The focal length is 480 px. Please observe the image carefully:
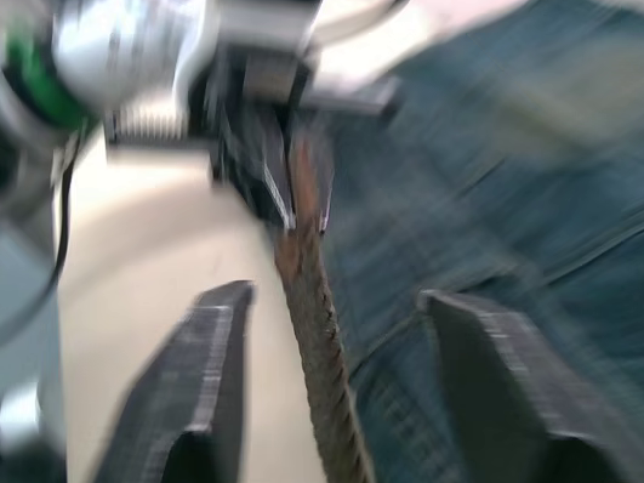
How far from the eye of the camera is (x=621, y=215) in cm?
26.9

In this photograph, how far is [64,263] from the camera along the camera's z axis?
35.0 cm

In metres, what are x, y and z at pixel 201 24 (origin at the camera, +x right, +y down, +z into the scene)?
(-0.045, -0.081, 0.176)

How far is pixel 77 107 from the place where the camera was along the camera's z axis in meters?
0.258

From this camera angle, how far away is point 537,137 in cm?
32.8

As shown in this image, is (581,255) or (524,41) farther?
(524,41)

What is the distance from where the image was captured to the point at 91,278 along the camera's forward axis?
0.335m

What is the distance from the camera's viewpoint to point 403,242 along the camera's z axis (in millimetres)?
285

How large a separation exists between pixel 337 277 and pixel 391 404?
0.255 ft

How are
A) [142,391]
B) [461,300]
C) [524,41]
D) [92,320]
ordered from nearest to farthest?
1. [142,391]
2. [461,300]
3. [92,320]
4. [524,41]

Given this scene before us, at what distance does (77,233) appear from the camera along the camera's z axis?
14.61 inches

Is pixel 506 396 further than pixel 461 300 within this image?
No

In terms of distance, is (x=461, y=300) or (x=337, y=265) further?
(x=337, y=265)

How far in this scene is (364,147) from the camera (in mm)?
356

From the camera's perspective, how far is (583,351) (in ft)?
0.730

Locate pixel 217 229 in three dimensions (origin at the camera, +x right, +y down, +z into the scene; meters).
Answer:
(-0.075, -0.008, 0.341)

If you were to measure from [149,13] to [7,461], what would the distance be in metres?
0.371

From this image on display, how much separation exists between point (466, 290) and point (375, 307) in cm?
5.1

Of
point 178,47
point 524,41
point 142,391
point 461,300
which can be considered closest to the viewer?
point 142,391

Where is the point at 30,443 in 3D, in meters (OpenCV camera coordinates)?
(-0.244, 0.169, 0.386)

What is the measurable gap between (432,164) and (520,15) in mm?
213

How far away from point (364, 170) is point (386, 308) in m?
0.123

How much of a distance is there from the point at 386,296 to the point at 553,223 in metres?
0.110
